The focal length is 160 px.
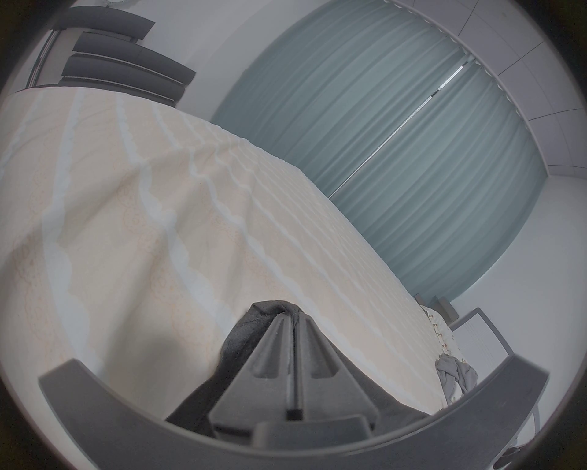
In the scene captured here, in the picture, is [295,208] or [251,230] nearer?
[251,230]

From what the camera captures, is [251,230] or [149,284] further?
[251,230]

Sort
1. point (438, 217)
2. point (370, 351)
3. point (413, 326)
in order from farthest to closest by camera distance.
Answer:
point (438, 217)
point (413, 326)
point (370, 351)

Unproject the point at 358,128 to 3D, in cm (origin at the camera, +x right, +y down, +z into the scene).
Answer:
(56.0, -90.3, 112.8)

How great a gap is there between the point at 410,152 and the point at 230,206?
1.485 m

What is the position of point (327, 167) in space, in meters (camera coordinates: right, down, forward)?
(0.312, -0.592, 1.311)

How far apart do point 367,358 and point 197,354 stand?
188 millimetres

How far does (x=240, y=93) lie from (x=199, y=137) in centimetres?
186.6

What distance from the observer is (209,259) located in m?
0.109

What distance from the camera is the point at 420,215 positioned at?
112.0cm

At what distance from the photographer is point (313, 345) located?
0.061m

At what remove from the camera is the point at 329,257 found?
0.930ft

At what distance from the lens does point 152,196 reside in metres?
0.101

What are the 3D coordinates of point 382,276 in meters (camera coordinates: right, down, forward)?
(0.359, 0.164, 0.567)

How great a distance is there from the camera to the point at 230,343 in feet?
0.249

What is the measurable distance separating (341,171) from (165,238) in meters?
1.403

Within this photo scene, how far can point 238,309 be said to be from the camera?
0.098 m

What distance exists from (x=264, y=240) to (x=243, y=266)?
0.179 ft

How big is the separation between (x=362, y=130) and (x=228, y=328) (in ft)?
5.027

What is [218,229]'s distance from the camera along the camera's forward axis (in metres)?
0.135

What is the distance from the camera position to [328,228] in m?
0.437

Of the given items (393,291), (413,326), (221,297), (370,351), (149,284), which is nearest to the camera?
(149,284)
